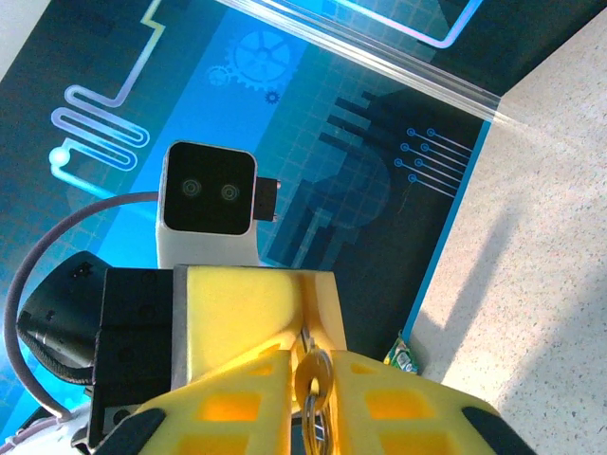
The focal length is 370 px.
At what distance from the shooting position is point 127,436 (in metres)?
0.057

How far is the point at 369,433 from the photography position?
57 mm

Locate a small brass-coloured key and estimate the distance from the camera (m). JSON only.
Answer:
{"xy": [314, 379], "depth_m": 0.083}

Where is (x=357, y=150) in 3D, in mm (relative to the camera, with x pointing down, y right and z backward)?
(-168, 108, -770)

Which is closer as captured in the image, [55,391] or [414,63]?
[55,391]

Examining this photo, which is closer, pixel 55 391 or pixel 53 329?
pixel 53 329

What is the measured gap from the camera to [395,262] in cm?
74.3

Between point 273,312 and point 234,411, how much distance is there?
0.027 meters

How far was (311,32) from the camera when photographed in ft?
2.570

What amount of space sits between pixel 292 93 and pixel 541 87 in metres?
0.452

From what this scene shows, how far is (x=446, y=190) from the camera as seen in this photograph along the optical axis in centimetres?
76.8

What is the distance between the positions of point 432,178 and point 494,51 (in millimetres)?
253

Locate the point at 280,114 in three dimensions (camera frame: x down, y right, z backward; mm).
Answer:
(-245, -51, -776)

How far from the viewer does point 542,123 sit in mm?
520

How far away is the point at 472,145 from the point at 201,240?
0.758m

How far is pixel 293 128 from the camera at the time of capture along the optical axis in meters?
0.772

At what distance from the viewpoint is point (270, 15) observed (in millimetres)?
790

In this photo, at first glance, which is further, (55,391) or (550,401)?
(55,391)
